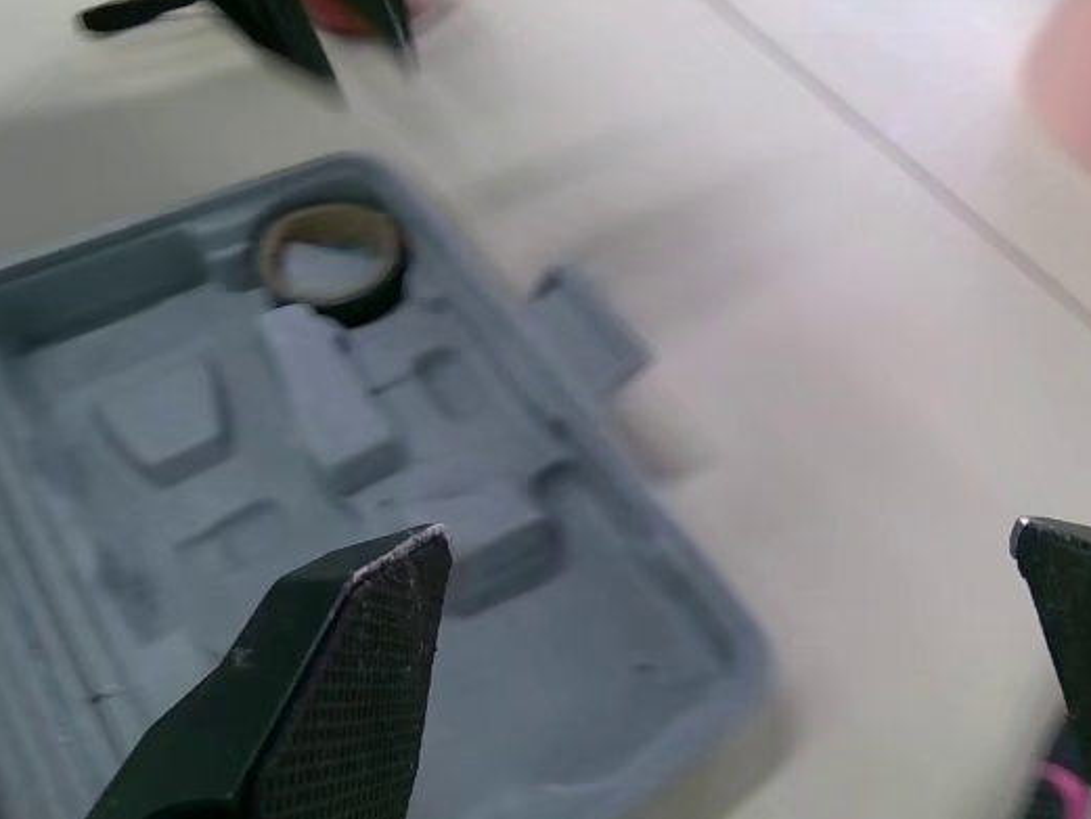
Planning a pinch grasp on the tape roll: how wide is it in inches? Tell me briefly.
Answer: About 1.6 inches.
Estimate depth: the tape roll. I need it in inches. Tell me briefly.
Answer: The depth is 9.6 inches.
